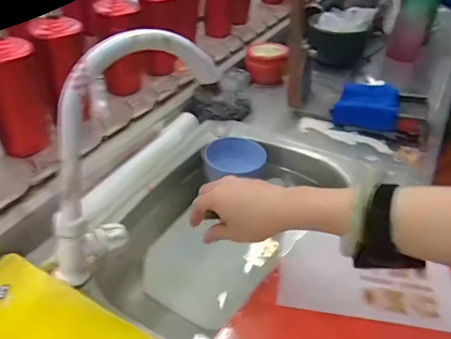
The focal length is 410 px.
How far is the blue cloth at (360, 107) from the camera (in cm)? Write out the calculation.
Endpoints: (331, 107), (399, 107)
Actual span ~ 13.8 cm
Span in the image = 399 - 331 = 68 px
Distance from the camera = focal length * actual span / span in the image = 410 * 13.8 / 68 = 83.2 cm
